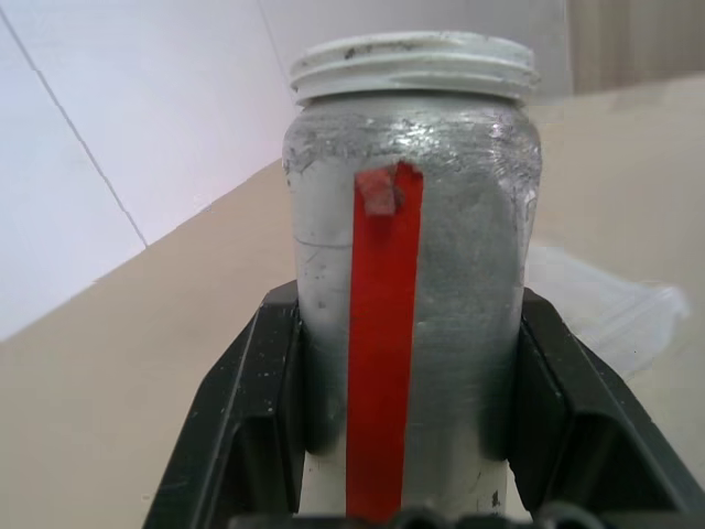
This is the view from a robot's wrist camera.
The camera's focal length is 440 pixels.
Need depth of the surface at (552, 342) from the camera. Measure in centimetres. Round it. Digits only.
7
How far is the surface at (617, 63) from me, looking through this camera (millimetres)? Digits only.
899
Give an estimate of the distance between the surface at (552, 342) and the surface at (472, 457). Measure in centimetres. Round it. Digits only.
2
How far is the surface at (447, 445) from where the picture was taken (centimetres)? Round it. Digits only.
7
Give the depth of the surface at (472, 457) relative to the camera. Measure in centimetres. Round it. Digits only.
7
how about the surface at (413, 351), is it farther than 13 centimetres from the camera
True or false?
false
